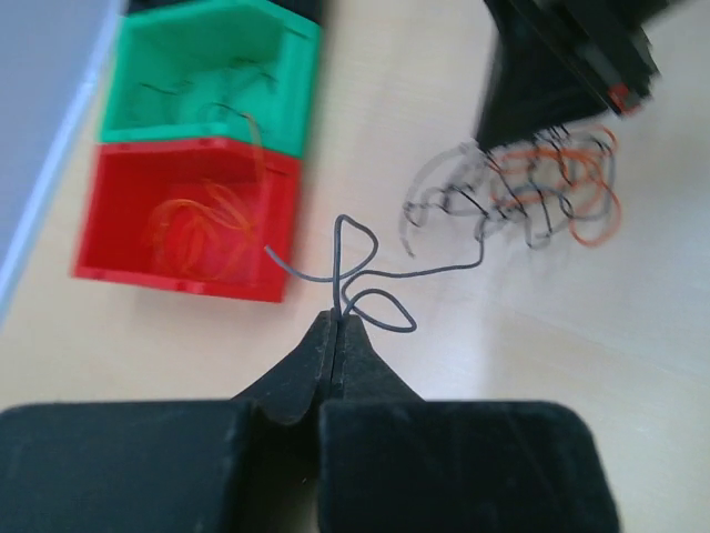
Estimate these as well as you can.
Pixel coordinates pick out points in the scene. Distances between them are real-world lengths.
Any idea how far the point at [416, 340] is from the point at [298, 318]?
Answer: 104 mm
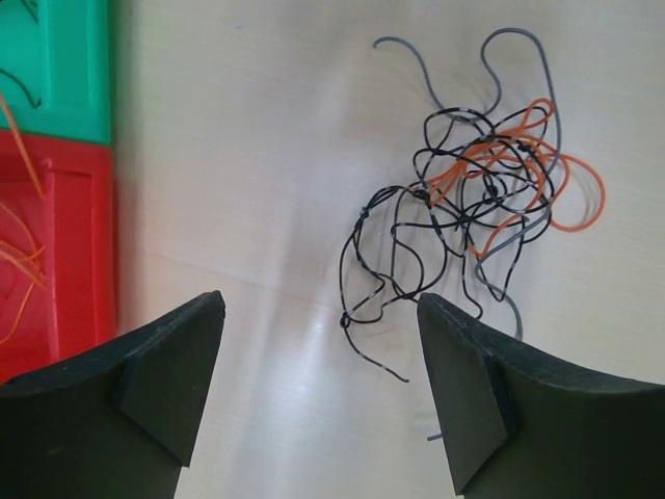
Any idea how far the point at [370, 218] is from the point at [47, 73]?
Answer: 170 mm
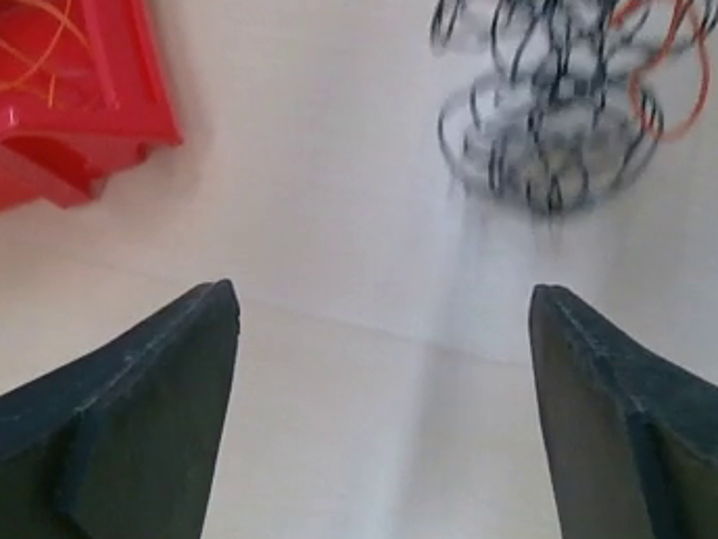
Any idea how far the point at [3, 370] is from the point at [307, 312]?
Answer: 130 mm
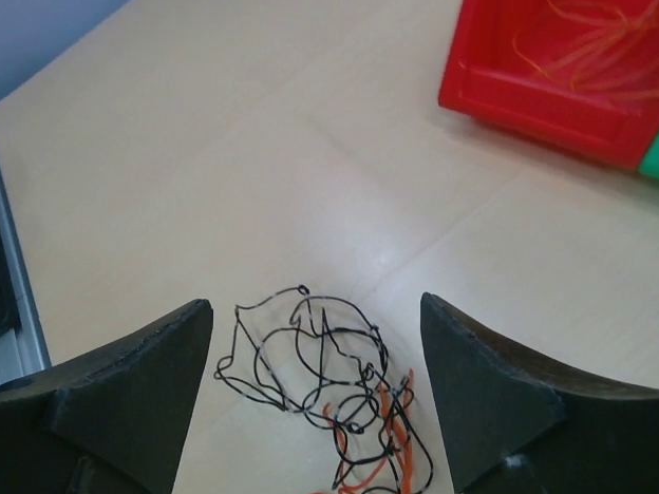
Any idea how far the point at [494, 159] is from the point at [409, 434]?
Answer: 174 mm
